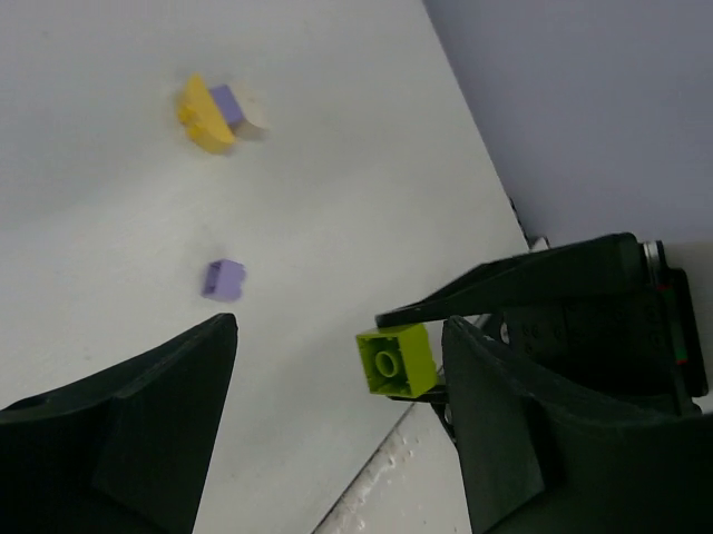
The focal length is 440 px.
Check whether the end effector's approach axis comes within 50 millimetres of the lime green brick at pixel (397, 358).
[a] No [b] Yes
a
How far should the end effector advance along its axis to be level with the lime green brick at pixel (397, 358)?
0.7 inches
